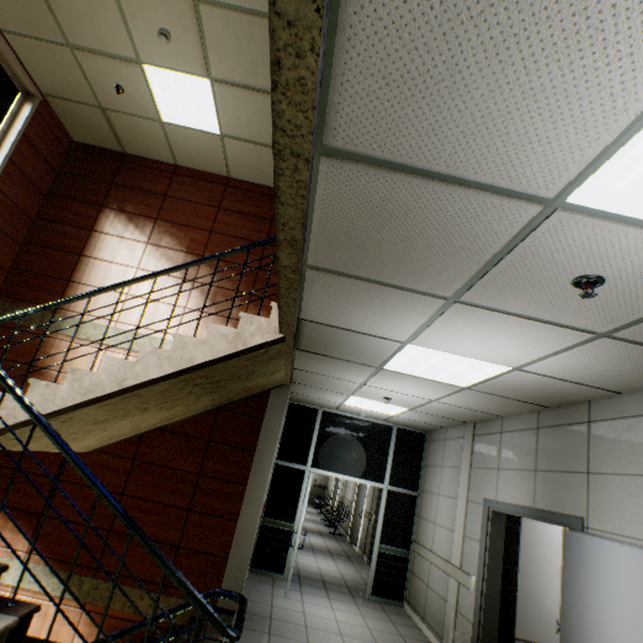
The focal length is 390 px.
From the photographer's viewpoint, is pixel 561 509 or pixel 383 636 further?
pixel 383 636

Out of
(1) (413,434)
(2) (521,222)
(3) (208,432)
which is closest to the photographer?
(2) (521,222)

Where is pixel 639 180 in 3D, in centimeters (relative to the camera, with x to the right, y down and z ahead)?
(113, -50, 148)

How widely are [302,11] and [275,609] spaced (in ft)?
22.2

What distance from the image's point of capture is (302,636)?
4.86m

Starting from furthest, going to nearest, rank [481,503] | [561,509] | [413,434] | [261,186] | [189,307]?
[413,434] → [261,186] → [189,307] → [481,503] → [561,509]

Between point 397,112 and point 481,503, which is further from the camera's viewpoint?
point 481,503

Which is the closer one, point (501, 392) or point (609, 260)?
point (609, 260)

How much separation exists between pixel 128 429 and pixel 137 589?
7.34 feet

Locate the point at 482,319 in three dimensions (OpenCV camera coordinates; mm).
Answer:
(1109, -2, 2776)

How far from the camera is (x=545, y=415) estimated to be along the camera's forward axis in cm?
459

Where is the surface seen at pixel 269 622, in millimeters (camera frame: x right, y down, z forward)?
(-708, 4055, 5027)

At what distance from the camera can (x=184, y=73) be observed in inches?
223

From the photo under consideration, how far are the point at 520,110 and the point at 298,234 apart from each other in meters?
1.10

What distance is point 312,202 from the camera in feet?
6.53

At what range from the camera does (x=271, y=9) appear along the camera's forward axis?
1104 millimetres

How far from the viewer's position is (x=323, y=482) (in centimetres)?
2256

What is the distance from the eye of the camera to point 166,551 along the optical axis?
534 centimetres

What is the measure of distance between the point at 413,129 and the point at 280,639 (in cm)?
565

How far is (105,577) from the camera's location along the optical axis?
516 centimetres

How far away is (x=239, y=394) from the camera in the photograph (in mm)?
5668

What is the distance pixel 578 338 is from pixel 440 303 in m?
0.98

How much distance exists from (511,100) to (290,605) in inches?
272
